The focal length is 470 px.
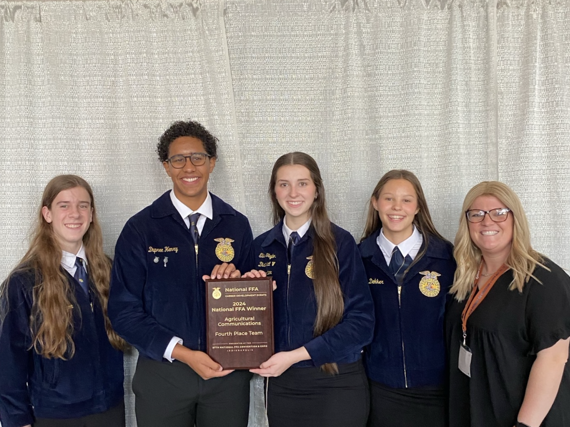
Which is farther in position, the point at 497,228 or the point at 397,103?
the point at 397,103

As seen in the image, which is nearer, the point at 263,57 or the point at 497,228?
the point at 497,228

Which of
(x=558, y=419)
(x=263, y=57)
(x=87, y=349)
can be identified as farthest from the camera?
(x=263, y=57)

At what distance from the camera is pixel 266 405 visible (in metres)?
2.14

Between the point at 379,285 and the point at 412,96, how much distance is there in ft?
3.73

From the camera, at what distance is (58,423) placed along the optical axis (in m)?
2.11

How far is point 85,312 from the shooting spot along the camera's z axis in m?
2.22

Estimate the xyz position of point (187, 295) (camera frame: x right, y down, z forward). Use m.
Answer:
(-0.44, 0.37, 2.13)

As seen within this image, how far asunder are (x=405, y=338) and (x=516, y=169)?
4.16ft

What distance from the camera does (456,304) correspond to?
2.07 m

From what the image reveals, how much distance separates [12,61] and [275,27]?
1.51m

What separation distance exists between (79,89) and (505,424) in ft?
8.88

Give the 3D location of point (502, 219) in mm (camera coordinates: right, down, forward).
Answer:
(937, 24, 1999)

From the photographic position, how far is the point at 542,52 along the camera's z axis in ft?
8.64

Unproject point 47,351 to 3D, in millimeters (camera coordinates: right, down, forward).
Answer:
(-1078, 627, 2127)

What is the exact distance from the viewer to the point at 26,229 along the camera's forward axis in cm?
270

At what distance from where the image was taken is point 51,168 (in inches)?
106

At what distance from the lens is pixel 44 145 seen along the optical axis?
2691 millimetres

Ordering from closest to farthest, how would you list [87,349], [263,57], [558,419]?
[558,419] → [87,349] → [263,57]

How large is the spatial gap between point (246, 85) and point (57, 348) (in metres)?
1.66

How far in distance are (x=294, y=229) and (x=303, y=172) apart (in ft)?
0.90

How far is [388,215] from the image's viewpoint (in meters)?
2.20

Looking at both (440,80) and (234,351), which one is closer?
(234,351)
